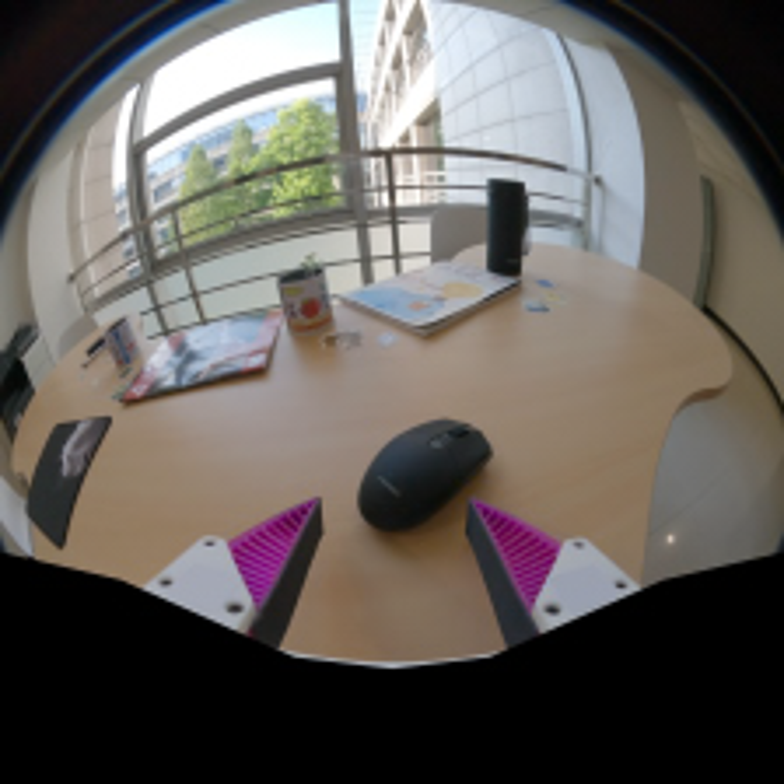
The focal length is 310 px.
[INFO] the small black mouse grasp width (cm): 5.3
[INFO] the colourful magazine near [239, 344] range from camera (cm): 41.6
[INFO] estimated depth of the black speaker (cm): 49.0
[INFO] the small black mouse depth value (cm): 19.8
